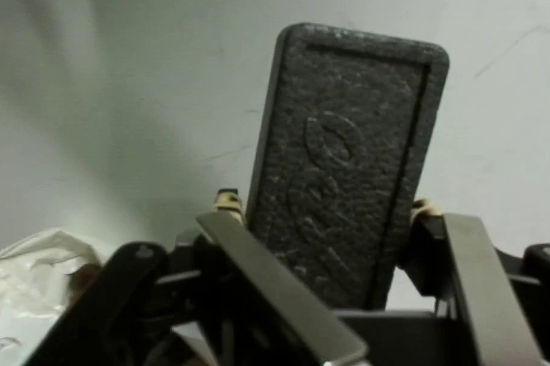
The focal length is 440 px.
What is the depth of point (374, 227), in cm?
13.7
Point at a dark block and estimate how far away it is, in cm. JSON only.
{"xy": [356, 81], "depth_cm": 12.9}
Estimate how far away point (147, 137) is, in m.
0.300
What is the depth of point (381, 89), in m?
0.130
